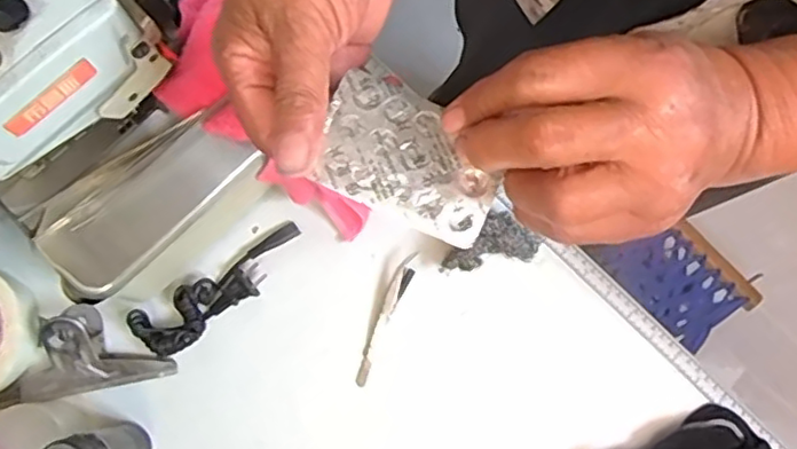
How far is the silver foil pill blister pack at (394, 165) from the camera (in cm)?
31.2
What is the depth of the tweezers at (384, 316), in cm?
57.6
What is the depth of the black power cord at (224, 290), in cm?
57.0
